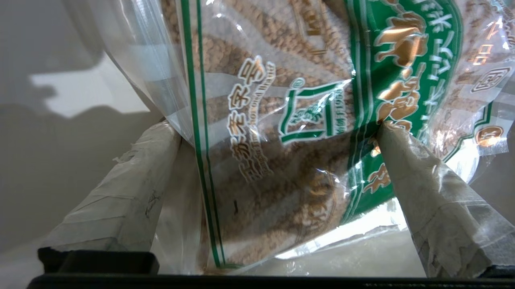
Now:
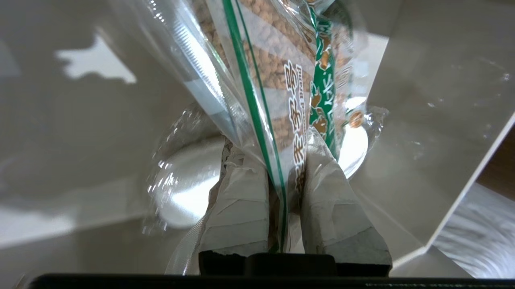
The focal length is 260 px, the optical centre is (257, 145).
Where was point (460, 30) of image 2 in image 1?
out of view
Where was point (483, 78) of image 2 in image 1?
out of view
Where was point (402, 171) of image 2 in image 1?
out of view
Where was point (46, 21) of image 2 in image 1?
out of view
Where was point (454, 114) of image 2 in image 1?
out of view
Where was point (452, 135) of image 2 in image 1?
out of view
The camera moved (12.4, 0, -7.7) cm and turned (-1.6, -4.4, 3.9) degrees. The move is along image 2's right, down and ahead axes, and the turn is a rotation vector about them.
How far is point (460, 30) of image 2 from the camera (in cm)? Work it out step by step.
In image 1: out of view, so can't triangulate
Estimated depth ≈ 25.4 cm
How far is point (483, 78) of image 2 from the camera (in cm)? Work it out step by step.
In image 1: out of view, so can't triangulate
Estimated depth ≈ 24.2 cm
